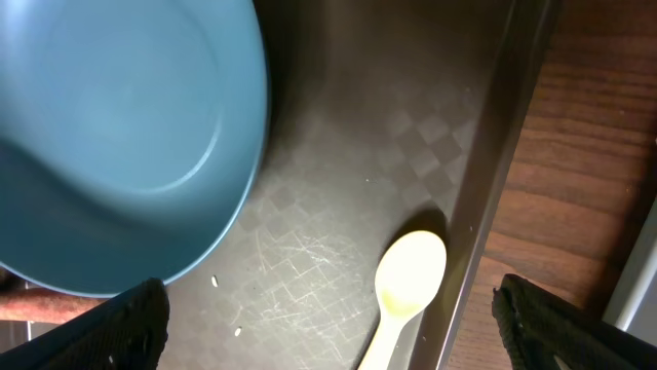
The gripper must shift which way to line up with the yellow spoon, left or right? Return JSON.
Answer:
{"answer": "right"}
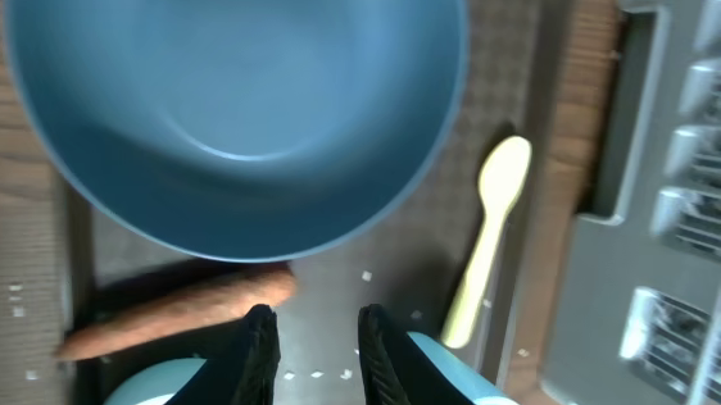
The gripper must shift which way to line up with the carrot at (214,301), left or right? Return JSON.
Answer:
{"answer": "left"}
